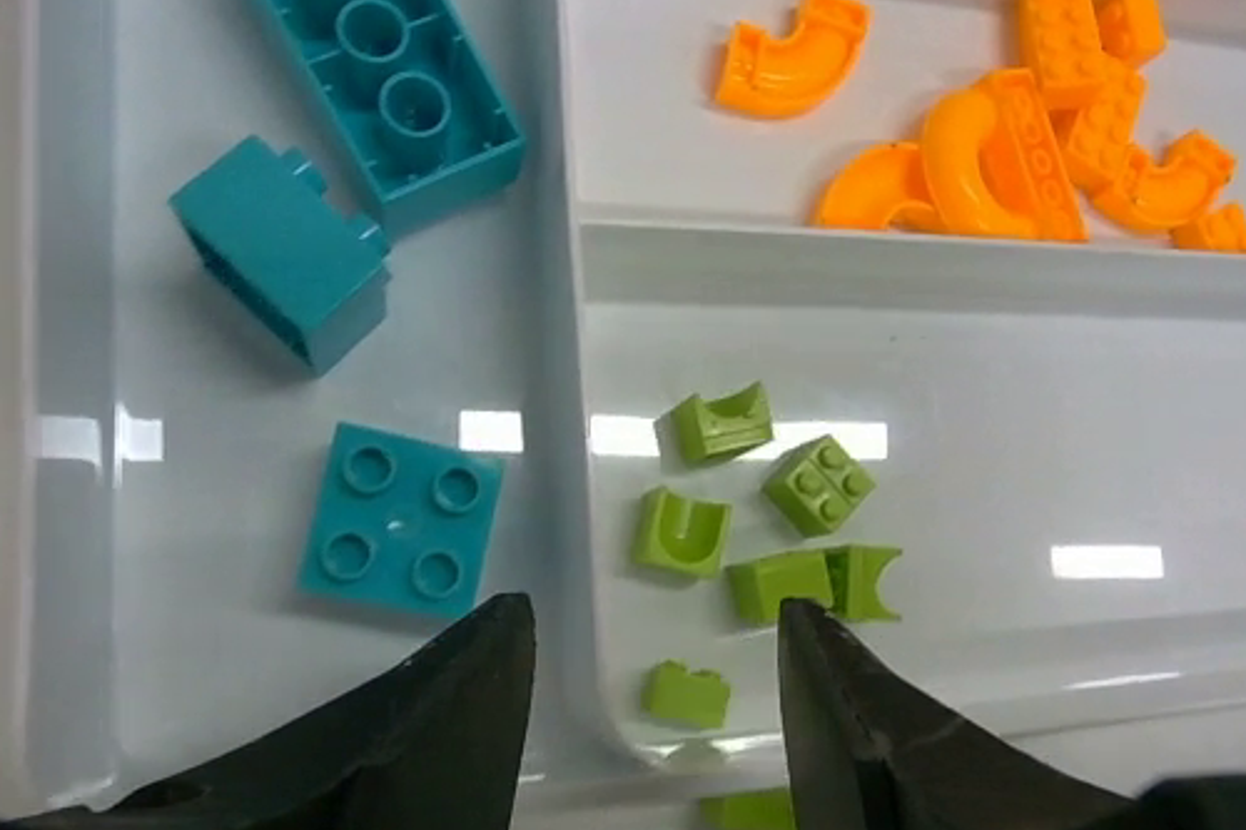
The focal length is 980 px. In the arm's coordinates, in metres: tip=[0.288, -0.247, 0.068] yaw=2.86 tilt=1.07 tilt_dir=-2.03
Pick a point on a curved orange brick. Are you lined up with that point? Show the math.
Curved orange brick: at (1152, 198)
Spot straight below the gripper: (596, 631)
Gap right in the picture ≈ 0.142 m
Gap up in the picture ≈ 0.112 m
Picture right, in the arm's axes = (cos(yaw), sin(yaw)) = (cos(2.86), sin(2.86)) = (-0.961, 0.278)
Picture up, in the arm's axes = (-sin(yaw), cos(yaw)) = (-0.278, -0.961)
Move = gap right × picture right + gap up × picture up = 0.142 × (-0.961, 0.278) + 0.112 × (-0.278, -0.961) = (-0.168, -0.068) m
Target = tip + move = (0.288, -0.247) + (-0.168, -0.068) = (0.120, -0.315) m
Length of the move = √((-0.168)² + (-0.068)²) = 0.181 m
Lined up (within 0.02 m)? 0.181 ≥ 0.02, so no
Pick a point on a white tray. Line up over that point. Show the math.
White tray: at (1184, 479)
Spot straight below the gripper: (596, 631)
Gap right in the picture ≈ 0.156 m
Gap up in the picture ≈ 0.040 m
Picture right, in the arm's axes = (cos(yaw), sin(yaw)) = (cos(2.86), sin(2.86)) = (-0.961, 0.278)
Picture up, in the arm's axes = (-sin(yaw), cos(yaw)) = (-0.278, -0.961)
Move = gap right × picture right + gap up × picture up = 0.156 × (-0.961, 0.278) + 0.040 × (-0.278, -0.961) = (-0.161, 0.005) m
Target = tip + move = (0.288, -0.247) + (-0.161, 0.005) = (0.127, -0.242) m
Length of the move = √((-0.161)² + 0.005²) = 0.161 m
Lined up before the move (within 0.02 m)? 0.161 ≥ 0.02, so no
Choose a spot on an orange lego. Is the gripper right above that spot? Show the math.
Orange lego: at (776, 76)
Spot straight below the gripper: (596, 631)
Gap right in the picture ≈ 0.038 m
Gap up in the picture ≈ 0.127 m
Picture right, in the arm's axes = (cos(yaw), sin(yaw)) = (cos(2.86), sin(2.86)) = (-0.961, 0.278)
Picture up, in the arm's axes = (-sin(yaw), cos(yaw)) = (-0.278, -0.961)
Move = gap right × picture right + gap up × picture up = 0.038 × (-0.961, 0.278) + 0.127 × (-0.278, -0.961) = (-0.072, -0.111) m
Target = tip + move = (0.288, -0.247) + (-0.072, -0.111) = (0.216, -0.358) m
Length of the move = √((-0.072)² + (-0.111)²) = 0.132 m
Lined up (within 0.02 m)? 0.132 ≥ 0.02, so no
